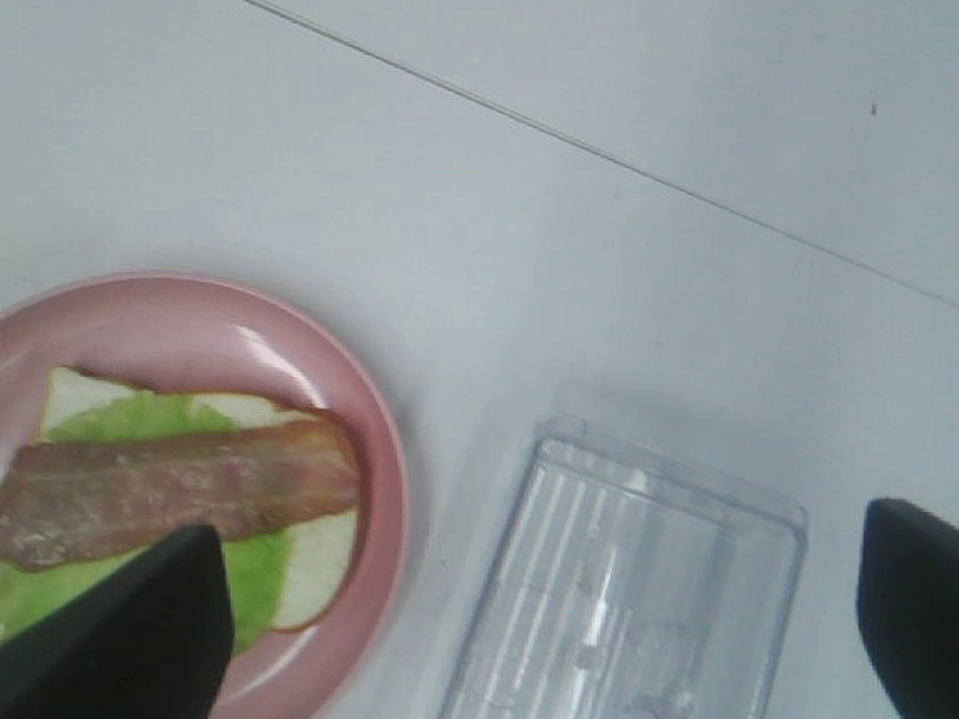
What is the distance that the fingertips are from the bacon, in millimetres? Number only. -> 272
